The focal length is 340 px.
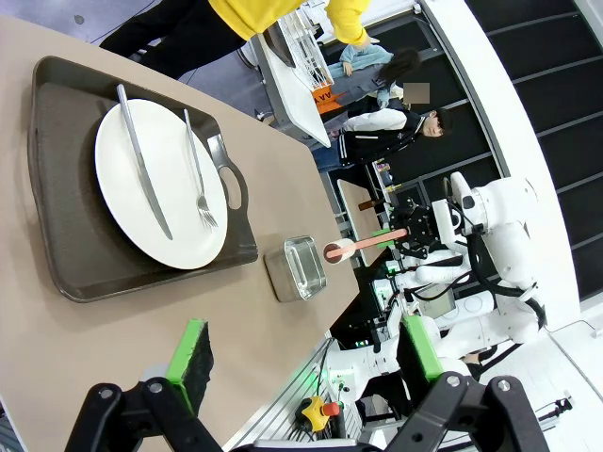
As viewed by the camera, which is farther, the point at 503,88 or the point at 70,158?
the point at 503,88

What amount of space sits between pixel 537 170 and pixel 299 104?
3.79m

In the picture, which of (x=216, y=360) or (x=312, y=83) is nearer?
(x=216, y=360)

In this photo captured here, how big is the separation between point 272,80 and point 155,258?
3.654 ft

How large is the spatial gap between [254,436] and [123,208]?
56.5 centimetres

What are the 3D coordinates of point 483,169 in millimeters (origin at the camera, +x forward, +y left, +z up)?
(4117, -2480, 830)

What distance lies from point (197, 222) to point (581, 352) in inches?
162.80

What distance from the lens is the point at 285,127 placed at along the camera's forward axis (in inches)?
52.76

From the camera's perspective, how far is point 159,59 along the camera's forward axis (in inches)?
42.41

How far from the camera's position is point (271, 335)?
602 millimetres

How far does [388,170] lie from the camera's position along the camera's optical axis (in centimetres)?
457.5

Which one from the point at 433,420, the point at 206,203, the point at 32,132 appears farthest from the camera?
the point at 206,203

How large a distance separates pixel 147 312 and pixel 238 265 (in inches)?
7.71

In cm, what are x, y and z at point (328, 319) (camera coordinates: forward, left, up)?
(86.5, -7.4, -22.9)

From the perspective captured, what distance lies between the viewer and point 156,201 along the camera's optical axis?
0.41 metres

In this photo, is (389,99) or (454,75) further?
(454,75)

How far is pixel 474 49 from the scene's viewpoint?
12.608 ft

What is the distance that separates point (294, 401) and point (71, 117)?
0.83 m

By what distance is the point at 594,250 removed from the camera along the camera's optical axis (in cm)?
339.1

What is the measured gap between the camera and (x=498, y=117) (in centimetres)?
380.1

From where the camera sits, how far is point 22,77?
0.879 ft

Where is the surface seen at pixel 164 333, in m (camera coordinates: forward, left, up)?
(0.378, 0.163, -0.123)

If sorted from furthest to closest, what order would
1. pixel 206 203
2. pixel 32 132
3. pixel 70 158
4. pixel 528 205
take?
1. pixel 528 205
2. pixel 206 203
3. pixel 70 158
4. pixel 32 132
